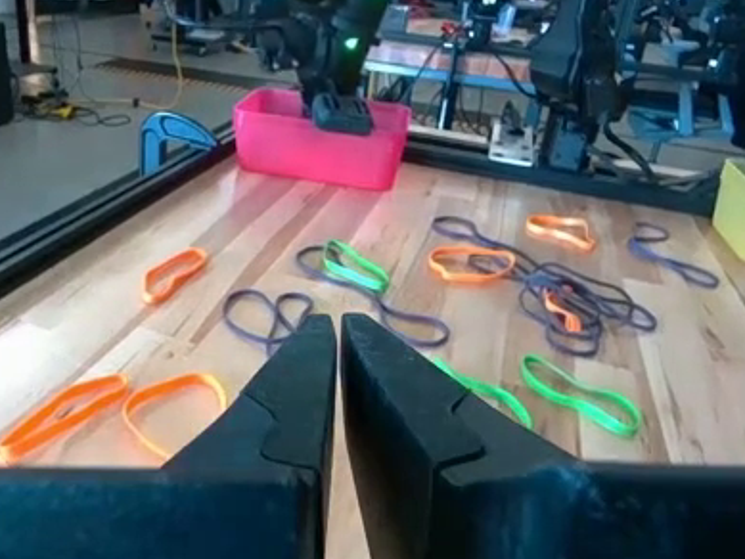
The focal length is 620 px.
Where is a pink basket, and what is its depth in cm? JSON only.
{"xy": [284, 148], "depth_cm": 64.7}
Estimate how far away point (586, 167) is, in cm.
69.6
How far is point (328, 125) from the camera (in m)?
0.590
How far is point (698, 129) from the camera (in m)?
2.414
